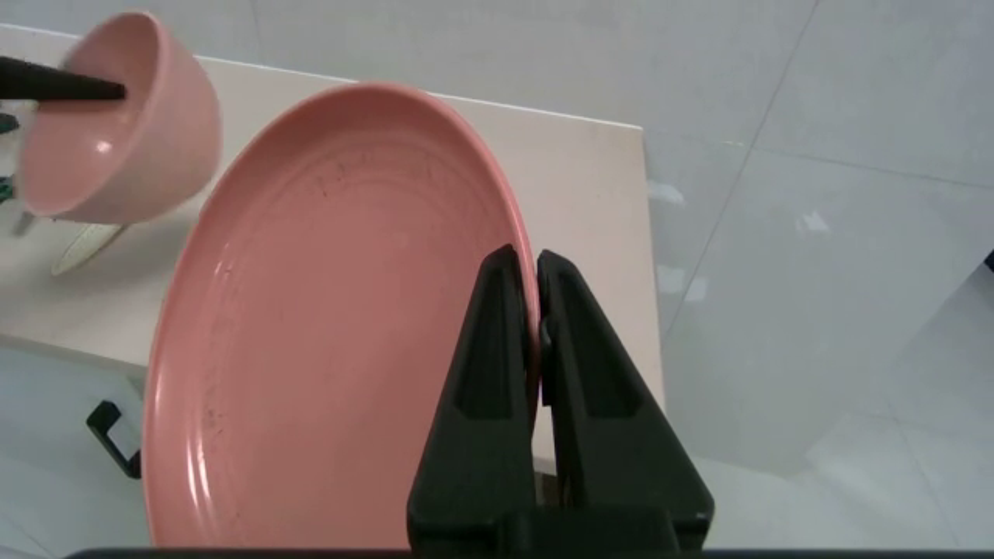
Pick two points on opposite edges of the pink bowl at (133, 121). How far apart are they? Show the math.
Physical span: about 13.4 cm
Opposite edges: (41, 214), (195, 61)
Span in the image = sqrt((195 - 41)^2 + (214 - 61)^2) = 217 px
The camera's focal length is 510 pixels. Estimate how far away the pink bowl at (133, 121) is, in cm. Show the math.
Depth = focal length * physical span / span in the image = 510 * 13.4 / 217 = 31.5 cm
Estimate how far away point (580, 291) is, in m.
0.106
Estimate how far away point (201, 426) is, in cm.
17.8
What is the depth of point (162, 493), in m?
0.169
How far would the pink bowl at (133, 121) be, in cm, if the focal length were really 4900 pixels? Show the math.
Depth = focal length * physical span / span in the image = 4900 * 13.4 / 217 = 302.6 cm
